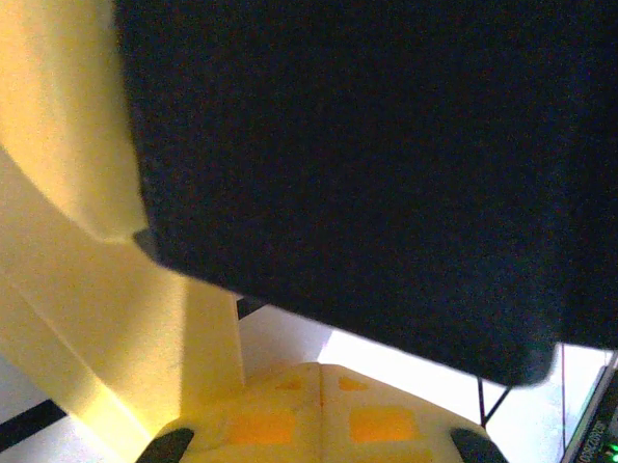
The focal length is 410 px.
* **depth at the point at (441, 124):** 1.1 inches.
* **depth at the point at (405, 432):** 2.8 inches.
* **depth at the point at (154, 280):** 2.8 inches.
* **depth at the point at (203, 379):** 3.2 inches.
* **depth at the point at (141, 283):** 2.8 inches.
